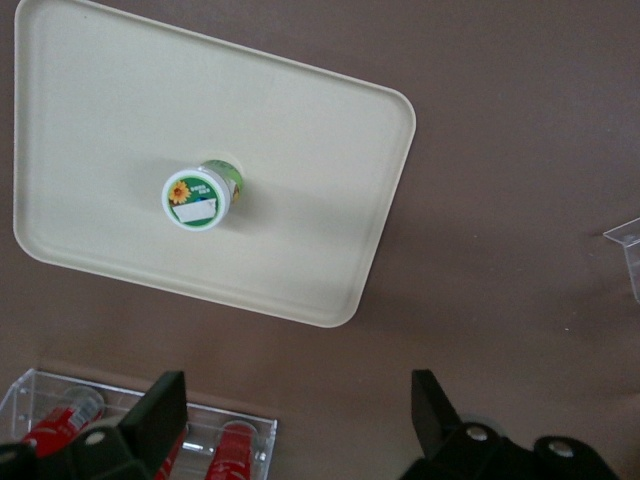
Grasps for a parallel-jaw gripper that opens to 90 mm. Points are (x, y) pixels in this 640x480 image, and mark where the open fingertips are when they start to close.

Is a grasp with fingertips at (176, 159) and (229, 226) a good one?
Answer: Yes

